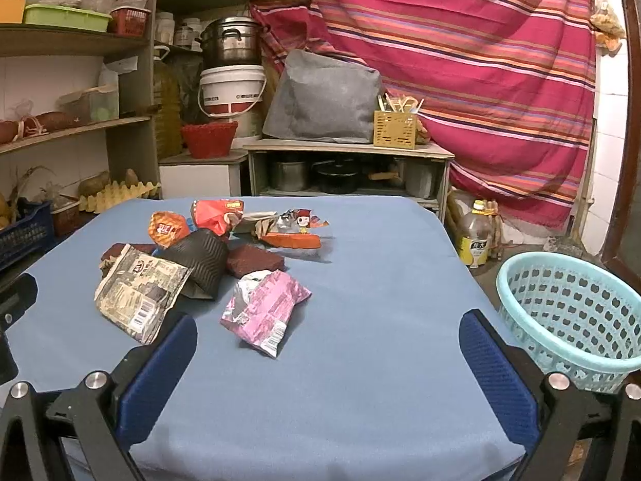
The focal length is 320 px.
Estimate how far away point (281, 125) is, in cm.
131.0
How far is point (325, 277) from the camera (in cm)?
40.1
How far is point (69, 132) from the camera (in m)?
0.63
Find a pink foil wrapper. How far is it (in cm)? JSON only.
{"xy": [258, 312], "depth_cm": 28.2}
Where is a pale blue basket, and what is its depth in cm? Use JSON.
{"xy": [577, 319], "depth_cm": 37.5}
